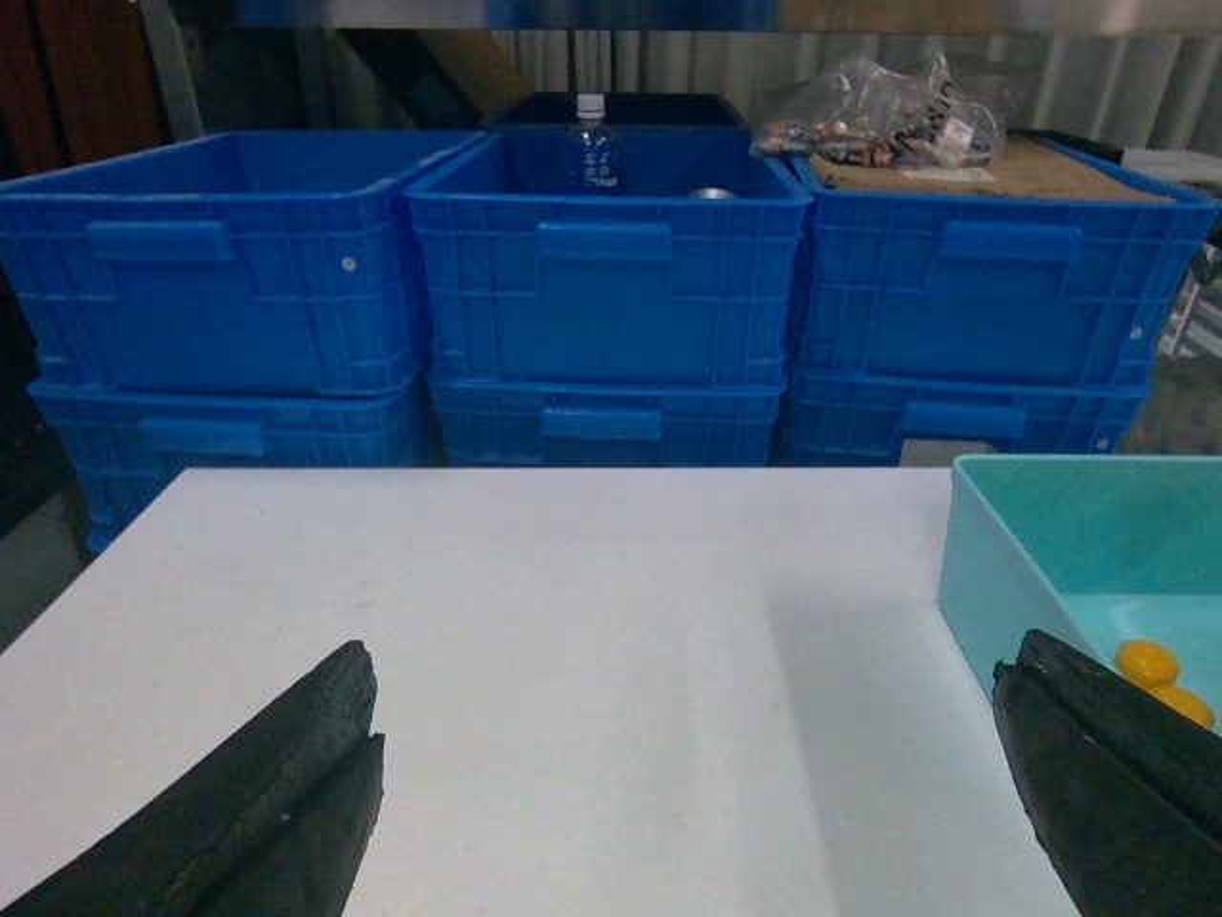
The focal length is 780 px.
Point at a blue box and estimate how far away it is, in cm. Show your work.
Pixel: (493, 421)
Opposite edges: (440, 420), (770, 432)
Size in pixels = sqrt((770 - 440)**2 + (432 - 420)**2) = 330 px
Real size ~ 29.4 cm
Depth = focal length * real size / size in pixels = 780 * 29.4 / 330 = 69.5 cm
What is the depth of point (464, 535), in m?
0.56
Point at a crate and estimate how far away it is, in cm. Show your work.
Pixel: (652, 285)
Opposite edges: (424, 256), (793, 256)
Size in pixels = 793 - 424 = 369 px
Real size ~ 29.1 cm
Depth = focal length * real size / size in pixels = 780 * 29.1 / 369 = 61.5 cm
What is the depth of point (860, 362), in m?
0.69
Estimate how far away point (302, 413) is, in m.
0.62
